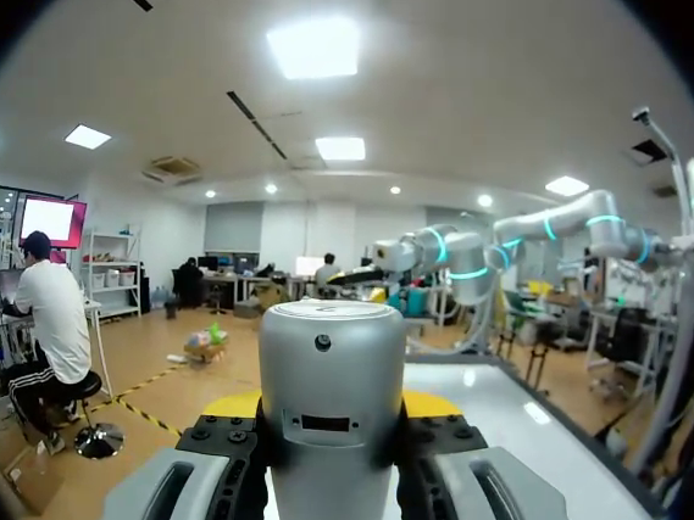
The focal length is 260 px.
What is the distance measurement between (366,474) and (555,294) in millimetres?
4814

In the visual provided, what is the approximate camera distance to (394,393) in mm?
76

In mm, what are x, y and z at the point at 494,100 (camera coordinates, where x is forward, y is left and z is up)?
(1776, -1374, 1519)

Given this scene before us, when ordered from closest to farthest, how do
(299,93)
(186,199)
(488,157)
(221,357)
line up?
(299,93)
(221,357)
(488,157)
(186,199)

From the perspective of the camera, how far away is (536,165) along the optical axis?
107.56 inches

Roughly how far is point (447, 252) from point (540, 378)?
2.62m

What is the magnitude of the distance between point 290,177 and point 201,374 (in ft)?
10.88

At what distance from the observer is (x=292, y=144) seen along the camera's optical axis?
3114mm

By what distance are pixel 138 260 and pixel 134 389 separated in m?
3.24

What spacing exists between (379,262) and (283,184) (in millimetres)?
4299

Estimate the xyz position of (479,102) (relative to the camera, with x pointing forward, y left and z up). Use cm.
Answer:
(188.8, -126.5, 152.3)

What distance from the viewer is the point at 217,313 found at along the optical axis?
14.749ft

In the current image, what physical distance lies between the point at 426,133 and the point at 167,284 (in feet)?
17.67

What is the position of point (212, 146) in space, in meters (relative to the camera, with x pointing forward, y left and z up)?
(2.925, 1.783, 1.581)

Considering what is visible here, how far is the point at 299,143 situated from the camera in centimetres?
309.1

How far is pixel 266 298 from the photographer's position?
143.93 inches

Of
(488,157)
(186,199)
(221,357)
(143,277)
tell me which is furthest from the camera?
(186,199)

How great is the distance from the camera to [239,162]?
356.8cm

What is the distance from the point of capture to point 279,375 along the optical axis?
7.1 cm

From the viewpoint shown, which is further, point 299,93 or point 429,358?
point 299,93

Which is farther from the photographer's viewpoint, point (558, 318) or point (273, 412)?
point (558, 318)

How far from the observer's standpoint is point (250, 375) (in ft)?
6.86

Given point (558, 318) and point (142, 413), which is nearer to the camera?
point (142, 413)
